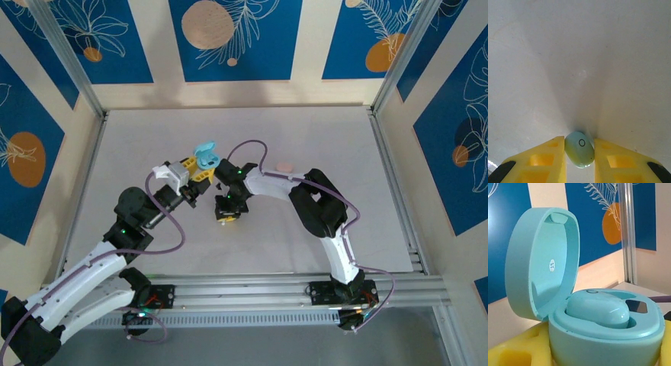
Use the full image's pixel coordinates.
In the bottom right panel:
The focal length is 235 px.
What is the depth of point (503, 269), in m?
0.617
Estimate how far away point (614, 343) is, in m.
0.061
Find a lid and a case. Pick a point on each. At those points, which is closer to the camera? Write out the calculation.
Lid: at (541, 265), depth: about 9.1 cm
Case: at (604, 346), depth: about 6.2 cm
Comparison: 6.2 < 9.1
Closer to the camera: case
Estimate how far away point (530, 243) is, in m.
0.064
